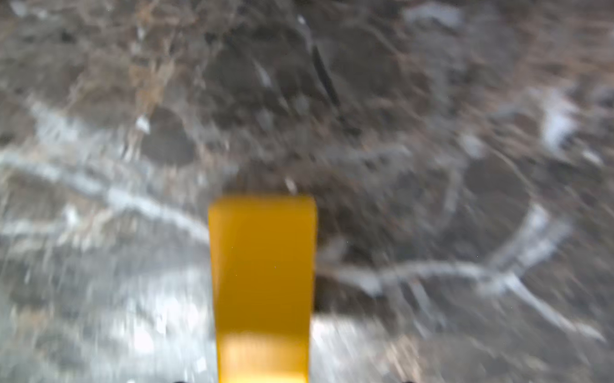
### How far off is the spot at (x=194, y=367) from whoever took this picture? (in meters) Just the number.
0.107

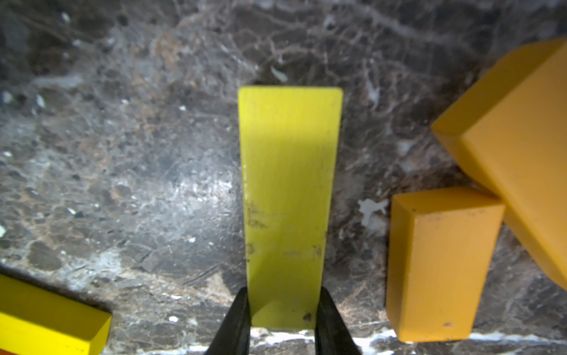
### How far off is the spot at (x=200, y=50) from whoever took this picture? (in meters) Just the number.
0.063

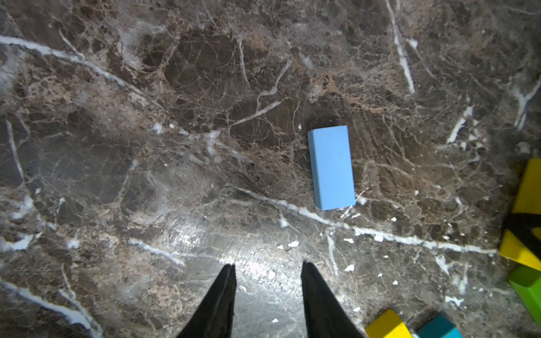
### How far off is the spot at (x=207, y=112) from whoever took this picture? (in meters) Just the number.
0.155

